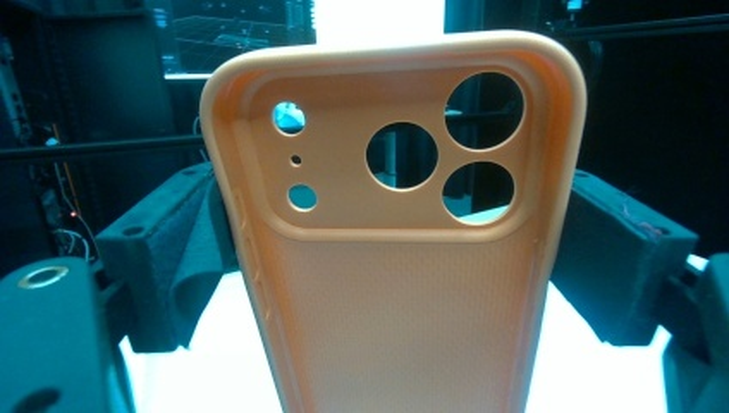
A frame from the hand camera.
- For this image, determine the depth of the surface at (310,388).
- about 11.2cm
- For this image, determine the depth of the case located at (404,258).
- about 9.0cm
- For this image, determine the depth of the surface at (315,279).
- about 9.5cm
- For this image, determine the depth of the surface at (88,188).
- about 161.3cm
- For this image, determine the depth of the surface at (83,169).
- about 159.1cm
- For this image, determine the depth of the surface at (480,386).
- about 10.2cm
